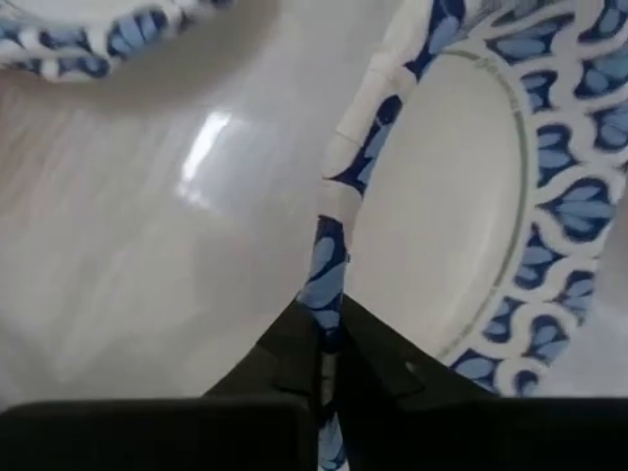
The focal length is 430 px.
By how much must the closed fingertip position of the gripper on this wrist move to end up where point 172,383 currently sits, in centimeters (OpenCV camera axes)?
(-6.4, 4.4, 6.8)

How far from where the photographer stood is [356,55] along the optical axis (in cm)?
19.6

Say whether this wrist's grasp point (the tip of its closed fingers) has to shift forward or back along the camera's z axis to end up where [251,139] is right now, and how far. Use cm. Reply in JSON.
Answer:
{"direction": "forward", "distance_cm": 7.8}

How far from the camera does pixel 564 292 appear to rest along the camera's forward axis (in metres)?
0.181

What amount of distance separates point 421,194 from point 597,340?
12.0cm

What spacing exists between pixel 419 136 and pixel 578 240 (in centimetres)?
7.8

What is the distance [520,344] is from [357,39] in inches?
5.91

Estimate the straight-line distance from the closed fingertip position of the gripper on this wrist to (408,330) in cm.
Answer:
8.9

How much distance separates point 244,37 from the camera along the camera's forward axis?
0.186 meters

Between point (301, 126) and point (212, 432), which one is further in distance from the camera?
point (301, 126)

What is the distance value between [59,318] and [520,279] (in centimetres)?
19.6

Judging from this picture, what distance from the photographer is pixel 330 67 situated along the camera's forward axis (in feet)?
0.637

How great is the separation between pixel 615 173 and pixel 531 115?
0.130 ft

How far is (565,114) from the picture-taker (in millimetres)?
170

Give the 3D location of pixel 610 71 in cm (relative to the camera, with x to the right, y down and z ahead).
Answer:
(10.5, -5.8, 15.7)

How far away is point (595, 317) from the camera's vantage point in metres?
0.218

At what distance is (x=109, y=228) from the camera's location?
17.6cm

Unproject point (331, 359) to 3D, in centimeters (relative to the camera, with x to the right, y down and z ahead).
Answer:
(0.3, 2.6, 8.8)

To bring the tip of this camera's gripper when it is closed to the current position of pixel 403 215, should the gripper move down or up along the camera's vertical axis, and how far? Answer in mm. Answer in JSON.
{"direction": "up", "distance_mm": 29}

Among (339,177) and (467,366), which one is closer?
(339,177)

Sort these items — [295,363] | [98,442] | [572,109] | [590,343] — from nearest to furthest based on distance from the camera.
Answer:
1. [98,442]
2. [295,363]
3. [572,109]
4. [590,343]

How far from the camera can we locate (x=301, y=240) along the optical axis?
0.623 feet

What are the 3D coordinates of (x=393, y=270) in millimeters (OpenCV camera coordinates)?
(34, 15, 188)

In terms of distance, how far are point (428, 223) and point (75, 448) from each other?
0.172 meters

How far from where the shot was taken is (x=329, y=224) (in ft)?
0.263

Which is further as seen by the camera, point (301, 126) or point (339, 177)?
point (301, 126)

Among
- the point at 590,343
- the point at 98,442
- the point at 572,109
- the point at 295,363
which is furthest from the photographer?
the point at 590,343
